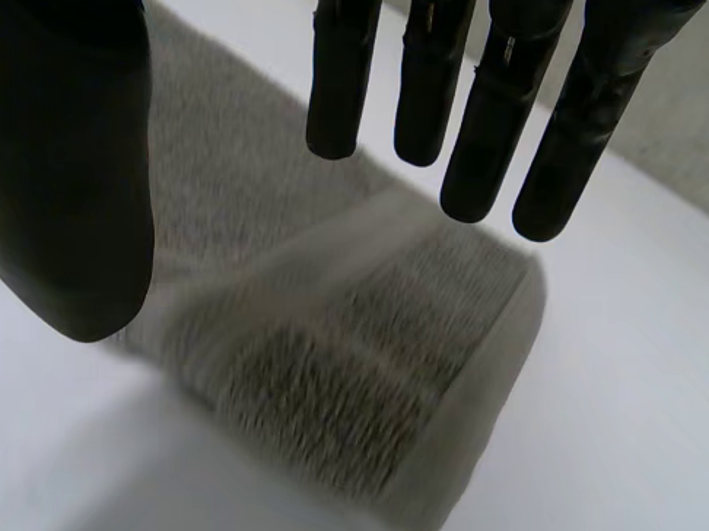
* **camera-to-pixel (629, 197) distance:** 51.7 centimetres.
* **nearest to cam (pixel (687, 143)|pixel (613, 280)):** Pixel (613, 280).
* **nearer to lens (pixel (705, 237) / pixel (585, 216)):** Pixel (585, 216).
* **pixel (684, 127) depth value:** 56.3 centimetres.
* **line length pixel (613, 280) to pixel (585, 216):** 8.0 centimetres.
